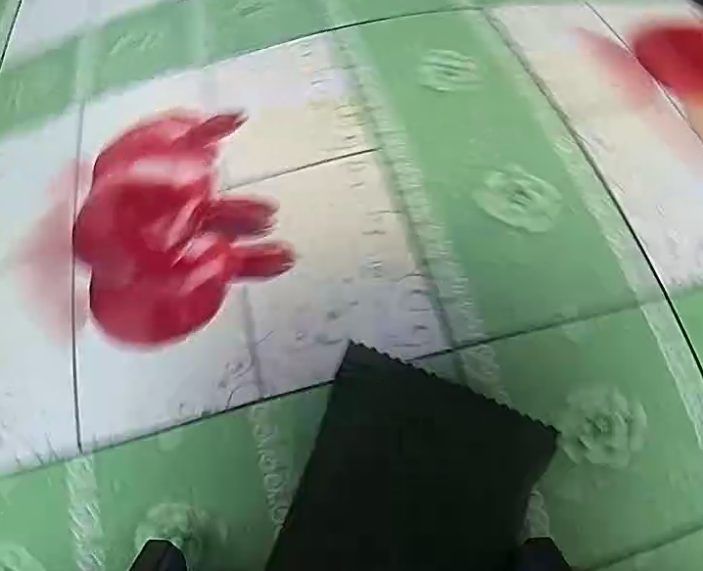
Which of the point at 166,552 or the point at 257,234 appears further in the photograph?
the point at 257,234

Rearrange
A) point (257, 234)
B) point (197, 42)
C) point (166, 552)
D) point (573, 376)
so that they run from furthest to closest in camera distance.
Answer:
point (197, 42) > point (257, 234) > point (573, 376) > point (166, 552)

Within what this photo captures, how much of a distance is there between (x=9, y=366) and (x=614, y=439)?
151 mm

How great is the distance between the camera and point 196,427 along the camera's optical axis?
12.9cm

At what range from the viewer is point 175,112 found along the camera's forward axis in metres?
0.18

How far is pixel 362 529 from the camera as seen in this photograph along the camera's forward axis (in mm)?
108

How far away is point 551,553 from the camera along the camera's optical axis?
0.10m

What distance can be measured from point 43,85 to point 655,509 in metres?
0.24

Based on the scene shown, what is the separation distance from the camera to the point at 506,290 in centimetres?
14.0

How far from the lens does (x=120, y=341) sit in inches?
5.59

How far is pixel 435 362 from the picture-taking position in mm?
132

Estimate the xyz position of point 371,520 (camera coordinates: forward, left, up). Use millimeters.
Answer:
(109, -4, -45)

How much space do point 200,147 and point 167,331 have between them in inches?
2.44

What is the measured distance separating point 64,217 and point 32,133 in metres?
0.05

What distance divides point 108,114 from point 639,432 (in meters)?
0.19

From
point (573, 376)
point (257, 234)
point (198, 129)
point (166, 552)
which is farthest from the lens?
point (198, 129)

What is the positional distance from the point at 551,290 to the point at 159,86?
5.64 inches

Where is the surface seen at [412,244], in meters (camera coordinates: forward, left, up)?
(0.149, -0.015, 0.010)

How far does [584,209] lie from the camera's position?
0.497ft

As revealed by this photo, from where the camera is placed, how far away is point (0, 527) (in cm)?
11.9

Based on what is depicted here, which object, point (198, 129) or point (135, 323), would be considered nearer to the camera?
point (135, 323)

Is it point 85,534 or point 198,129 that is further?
point 198,129

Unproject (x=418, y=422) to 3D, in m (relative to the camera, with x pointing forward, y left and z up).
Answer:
(0.119, -0.014, -0.028)
